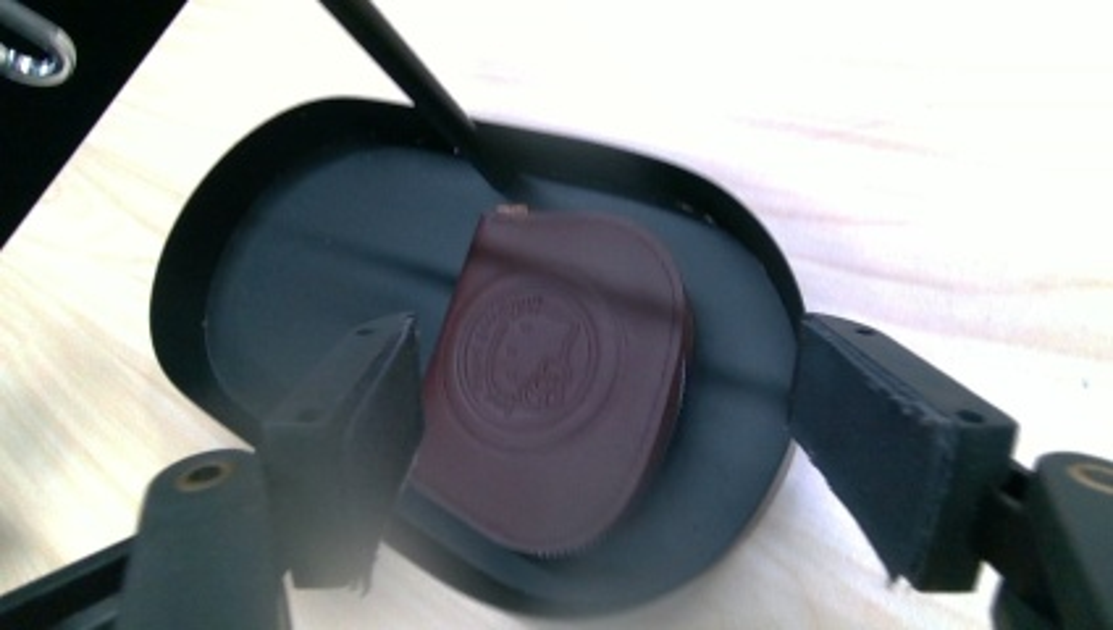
(1) how wide the dark red leather pouch is (metres)? Leave out the unit.
Solution: 0.083
(2) which of the black oval tray and the thin post does the camera see from farther away
Solution: black oval tray
(3) Estimate, in the real 3D scene, the distance from the black oval tray at pixel x=290, y=263 to the dark red leather pouch at pixel x=552, y=381. Answer in metres. Leave out the unit.
Solution: 0.177
